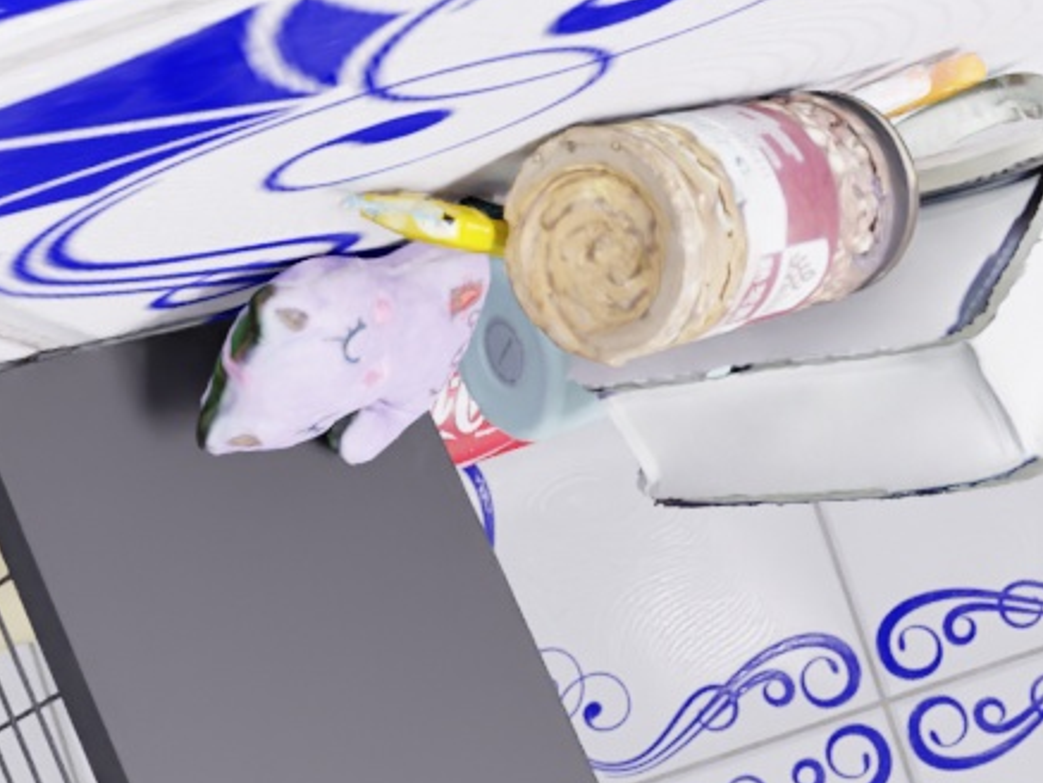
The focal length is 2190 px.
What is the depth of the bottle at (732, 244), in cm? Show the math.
Edges: (505, 271), (905, 151)
Real size ≈ 10.3 cm
Size in the image = √((905 - 505)² + (271 - 151)²) = 418 px
Depth = focal length · real size / size in the image = 2190 · 10.3 / 418 = 54.0 cm
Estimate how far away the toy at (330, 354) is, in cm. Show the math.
Edges: (201, 444), (495, 264)
Real size ≈ 9.6 cm
Size in the image = √((495 - 201)² + (444 - 264)²) = 345 px
Depth = focal length · real size / size in the image = 2190 · 9.6 / 345 = 60.9 cm
